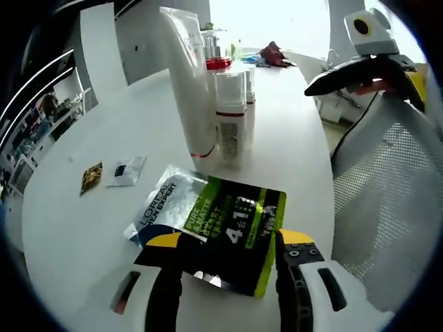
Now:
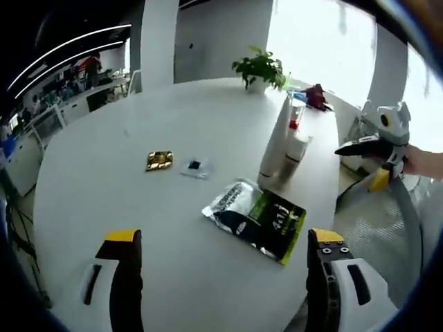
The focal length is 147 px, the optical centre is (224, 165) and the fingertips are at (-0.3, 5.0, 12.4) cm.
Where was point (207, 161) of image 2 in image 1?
[134, 161]
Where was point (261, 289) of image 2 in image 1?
out of view
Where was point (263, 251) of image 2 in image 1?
[217, 283]
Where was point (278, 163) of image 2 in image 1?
[209, 130]
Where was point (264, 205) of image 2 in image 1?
[209, 202]
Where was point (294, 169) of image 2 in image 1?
[244, 131]
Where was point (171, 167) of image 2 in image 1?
[99, 182]
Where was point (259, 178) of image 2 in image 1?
[195, 161]
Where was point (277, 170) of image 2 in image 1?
[218, 141]
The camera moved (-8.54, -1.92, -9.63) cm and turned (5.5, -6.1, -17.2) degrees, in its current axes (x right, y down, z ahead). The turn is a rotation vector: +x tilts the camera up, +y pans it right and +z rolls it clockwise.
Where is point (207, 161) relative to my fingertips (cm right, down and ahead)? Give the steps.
Match in image 1: (134, 161)
Lens distortion: too large to triangulate
Depth by eye ≈ 33.3 cm
Right of the camera = (x - centre x) * depth / focal length = (207 - 224) * 33.3 / 147 = -3.9 cm
Down from the camera = (y - centre y) * depth / focal length = (161 - 165) * 33.3 / 147 = -0.9 cm
Offset = (right, down, depth) - fingertips = (-3.9, -0.9, 33.3) - (-0.3, 5.0, 12.4) = (-3.6, -5.9, 20.9) cm
Would the fingertips close on that exact spot? no
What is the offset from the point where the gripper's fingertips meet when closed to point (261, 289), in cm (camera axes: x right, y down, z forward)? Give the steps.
Match in image 1: out of view, so can't triangulate
Depth by eye ≈ 14.4 cm
Right of the camera ≈ 5.0 cm
Down from the camera ≈ 17.0 cm
Offset = (right, down, depth) - fingertips = (5.0, 17.0, 14.4) - (-0.3, 5.0, 12.4) = (5.3, 12.0, 2.0) cm
Would the fingertips close on that exact spot? no
